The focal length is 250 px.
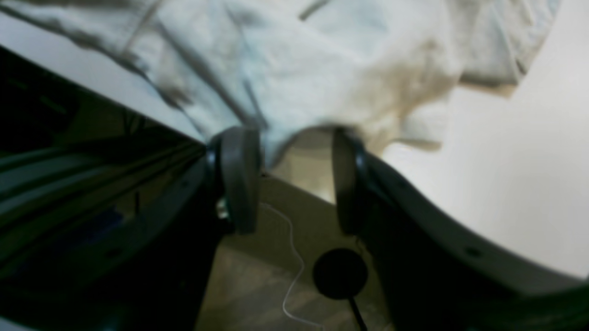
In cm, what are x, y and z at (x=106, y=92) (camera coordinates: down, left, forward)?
(-4.3, 11.0, 14.7)

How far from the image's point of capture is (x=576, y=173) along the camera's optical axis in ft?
0.602

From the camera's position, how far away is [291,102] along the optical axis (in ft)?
0.447

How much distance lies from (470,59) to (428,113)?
0.142 feet

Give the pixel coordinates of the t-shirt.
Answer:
[321, 68]

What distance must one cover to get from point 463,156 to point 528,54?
0.078 m

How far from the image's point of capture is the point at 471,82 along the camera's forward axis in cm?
16.8

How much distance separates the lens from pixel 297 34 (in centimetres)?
13.8

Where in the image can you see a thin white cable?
(291, 236)

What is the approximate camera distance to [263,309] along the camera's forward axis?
2.666ft

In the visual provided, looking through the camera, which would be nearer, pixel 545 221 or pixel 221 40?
pixel 221 40

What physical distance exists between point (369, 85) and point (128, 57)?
0.136 meters

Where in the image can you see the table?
(506,184)

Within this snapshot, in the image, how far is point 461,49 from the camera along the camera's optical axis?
0.525 feet

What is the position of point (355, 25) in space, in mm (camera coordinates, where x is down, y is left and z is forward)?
(-82, -35, 147)

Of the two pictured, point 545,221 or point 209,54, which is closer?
point 209,54

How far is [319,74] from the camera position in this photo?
0.452ft

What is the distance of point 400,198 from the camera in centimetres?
7.3

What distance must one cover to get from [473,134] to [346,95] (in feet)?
0.337
